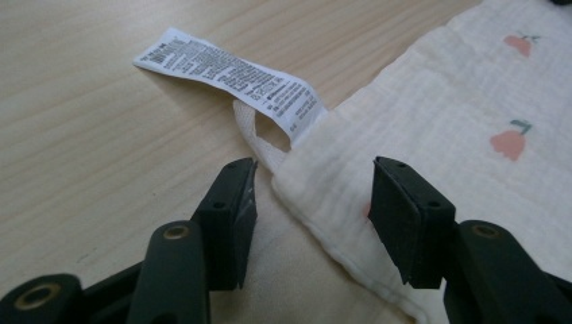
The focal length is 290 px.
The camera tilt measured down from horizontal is 62°.
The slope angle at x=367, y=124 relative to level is 2°.
